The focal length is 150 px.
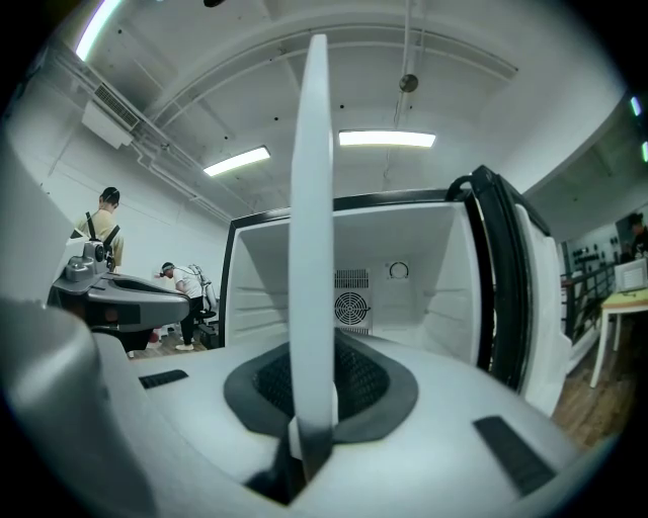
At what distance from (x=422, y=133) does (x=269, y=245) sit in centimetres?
216.7

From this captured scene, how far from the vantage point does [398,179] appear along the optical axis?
3244 mm

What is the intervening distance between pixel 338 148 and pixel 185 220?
3.595m

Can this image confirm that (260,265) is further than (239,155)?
No

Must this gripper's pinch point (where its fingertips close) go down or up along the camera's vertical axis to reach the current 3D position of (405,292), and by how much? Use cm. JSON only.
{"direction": "down", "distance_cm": 3.9}

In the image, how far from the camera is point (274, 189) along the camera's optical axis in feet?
12.703

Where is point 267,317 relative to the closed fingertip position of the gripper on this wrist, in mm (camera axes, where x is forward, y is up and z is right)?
(222, -93, -126)

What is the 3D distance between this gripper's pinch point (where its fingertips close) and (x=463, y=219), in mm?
212

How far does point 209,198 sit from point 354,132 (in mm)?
3384

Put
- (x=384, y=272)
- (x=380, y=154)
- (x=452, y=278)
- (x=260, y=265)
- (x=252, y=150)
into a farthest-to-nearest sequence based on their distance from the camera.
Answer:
(x=380, y=154)
(x=252, y=150)
(x=384, y=272)
(x=260, y=265)
(x=452, y=278)

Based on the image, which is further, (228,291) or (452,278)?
(228,291)

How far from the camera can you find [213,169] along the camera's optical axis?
1.903 m

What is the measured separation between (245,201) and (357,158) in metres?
3.120

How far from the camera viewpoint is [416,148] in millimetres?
2312

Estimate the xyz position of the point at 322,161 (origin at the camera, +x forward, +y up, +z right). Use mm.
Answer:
(63, 42, -1)

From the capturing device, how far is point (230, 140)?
7.234 ft

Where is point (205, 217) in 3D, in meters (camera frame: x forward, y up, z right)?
(3.152, 0.935, -2.969)

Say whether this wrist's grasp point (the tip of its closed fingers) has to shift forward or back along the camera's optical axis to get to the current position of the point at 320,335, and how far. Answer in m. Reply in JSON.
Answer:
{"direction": "back", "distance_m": 0.047}

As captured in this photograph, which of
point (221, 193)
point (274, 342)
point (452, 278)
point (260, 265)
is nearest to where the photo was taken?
point (274, 342)

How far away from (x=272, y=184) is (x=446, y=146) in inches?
156.91

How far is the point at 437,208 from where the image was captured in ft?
0.553

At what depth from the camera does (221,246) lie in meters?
3.633

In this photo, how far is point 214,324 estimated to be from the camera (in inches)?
112.00

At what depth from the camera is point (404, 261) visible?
13.83 inches

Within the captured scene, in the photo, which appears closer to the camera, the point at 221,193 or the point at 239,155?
the point at 239,155

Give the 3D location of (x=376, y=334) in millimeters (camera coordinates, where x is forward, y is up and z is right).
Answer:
(336, -194, 124)

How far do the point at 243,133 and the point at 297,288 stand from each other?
3348mm
